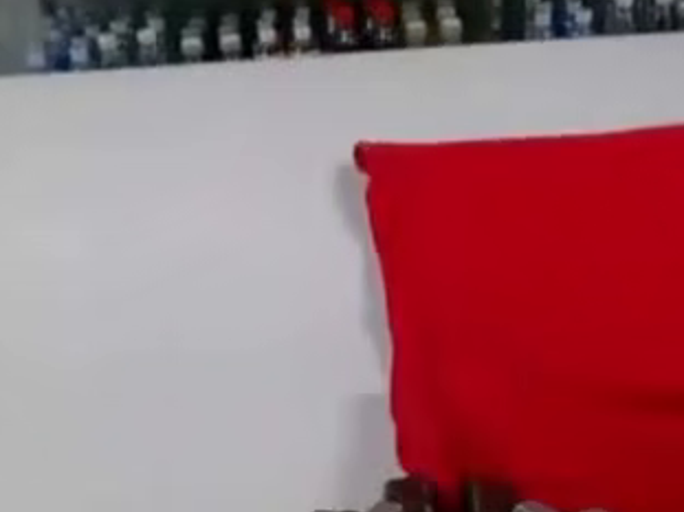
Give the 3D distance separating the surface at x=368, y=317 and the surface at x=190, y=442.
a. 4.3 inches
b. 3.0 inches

a.

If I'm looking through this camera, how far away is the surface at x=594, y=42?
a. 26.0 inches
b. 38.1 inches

a.

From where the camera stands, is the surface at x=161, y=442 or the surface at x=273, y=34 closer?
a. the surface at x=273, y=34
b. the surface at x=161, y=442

b.

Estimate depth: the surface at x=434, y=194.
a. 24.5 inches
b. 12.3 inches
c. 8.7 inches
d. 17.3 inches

d.

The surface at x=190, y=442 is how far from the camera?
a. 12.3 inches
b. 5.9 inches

a.

